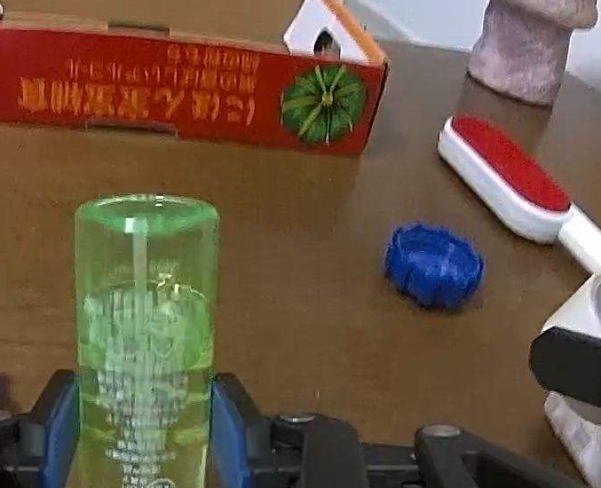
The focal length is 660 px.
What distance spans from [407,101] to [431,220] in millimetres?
203

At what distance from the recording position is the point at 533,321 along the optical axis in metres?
0.360

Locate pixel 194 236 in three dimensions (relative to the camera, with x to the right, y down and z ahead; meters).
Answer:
(-0.020, -0.001, 0.126)

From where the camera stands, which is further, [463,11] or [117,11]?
[463,11]

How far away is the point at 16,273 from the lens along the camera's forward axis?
0.963 feet

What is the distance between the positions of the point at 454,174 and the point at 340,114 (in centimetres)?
10.5

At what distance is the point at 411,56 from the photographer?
72.0 centimetres

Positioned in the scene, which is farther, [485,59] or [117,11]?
[485,59]

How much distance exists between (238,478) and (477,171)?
387 millimetres

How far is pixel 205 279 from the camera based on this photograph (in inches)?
5.10

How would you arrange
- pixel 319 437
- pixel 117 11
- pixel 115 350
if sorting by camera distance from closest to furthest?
pixel 319 437 → pixel 115 350 → pixel 117 11

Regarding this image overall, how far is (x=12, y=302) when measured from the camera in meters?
0.277

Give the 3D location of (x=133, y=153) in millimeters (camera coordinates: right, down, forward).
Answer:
(-105, -58, 408)

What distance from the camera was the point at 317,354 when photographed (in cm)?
30.1

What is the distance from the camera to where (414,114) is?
0.569m

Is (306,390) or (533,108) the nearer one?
(306,390)

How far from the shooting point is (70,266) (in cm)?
30.6

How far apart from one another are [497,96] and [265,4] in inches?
10.25

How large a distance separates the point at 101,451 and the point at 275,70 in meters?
0.329

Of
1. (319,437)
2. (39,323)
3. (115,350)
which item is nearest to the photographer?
(319,437)

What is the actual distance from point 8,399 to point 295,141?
0.911ft

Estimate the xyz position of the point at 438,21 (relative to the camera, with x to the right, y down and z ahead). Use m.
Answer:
(0.294, -0.441, 1.282)

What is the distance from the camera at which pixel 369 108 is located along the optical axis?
0.449m
